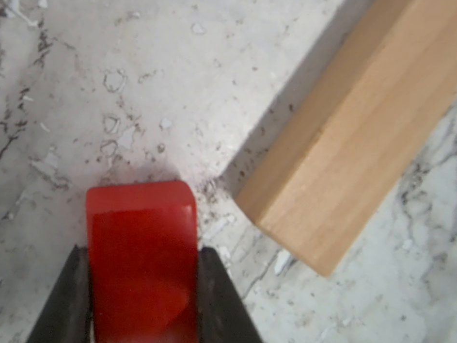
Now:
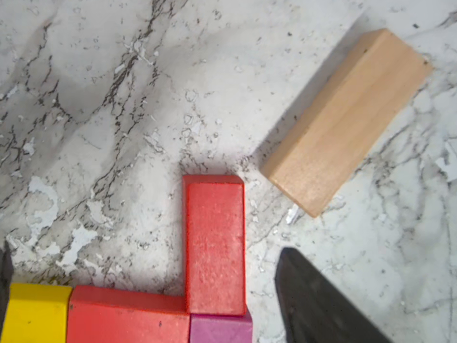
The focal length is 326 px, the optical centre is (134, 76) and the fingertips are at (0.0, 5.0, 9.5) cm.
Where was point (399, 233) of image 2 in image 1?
[427, 263]
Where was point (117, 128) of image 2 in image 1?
out of view
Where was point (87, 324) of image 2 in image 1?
out of view
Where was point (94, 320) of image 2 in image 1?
out of view
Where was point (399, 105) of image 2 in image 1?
out of view
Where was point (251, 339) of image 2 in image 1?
out of view
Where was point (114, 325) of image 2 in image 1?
out of view
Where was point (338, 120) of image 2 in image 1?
[370, 113]
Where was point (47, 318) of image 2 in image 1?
out of view
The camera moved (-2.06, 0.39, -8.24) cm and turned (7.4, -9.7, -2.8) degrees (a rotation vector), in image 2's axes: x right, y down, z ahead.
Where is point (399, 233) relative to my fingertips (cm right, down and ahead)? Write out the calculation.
Match in image 1: (427, 263)
Lens distortion: small
Corrected for the turn = (427, 263) rotated by (-7.4, 9.7, 2.8) degrees = (574, 394)
Shift in x = 574 - 399 = 175 px
Pixels from centre = 574 - 134 = 440 px
Depth = (focal length × move right - pixels from centre × move ahead) / shift = (326 × (-2.06) - 440 × (-8.24)) / 175 = (-671.56 - (-3625.6)) / 175 = 2954.04 / 175 = 16.9 cm
Right of the camera ≈ 13.8 cm
Down from the camera ≈ 7.6 cm
Offset = (right, down, depth) - fingertips = (13.8, 7.6, 16.9) - (0.0, 5.0, 9.5) = (13.8, 2.6, 7.4) cm
Is that point where the fingertips would close? no
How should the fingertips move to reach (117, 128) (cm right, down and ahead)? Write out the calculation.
Match in image 1: out of view, so can't triangulate
Estimated depth ≈ 17.8 cm
Right of the camera ≈ -1.0 cm
Down from the camera ≈ 2.6 cm
Offset = (right, down, depth) - fingertips = (-1.0, 2.6, 17.8) - (0.0, 5.0, 9.5) = (-1.0, -2.4, 8.3) cm
Is that point where the fingertips would close? no
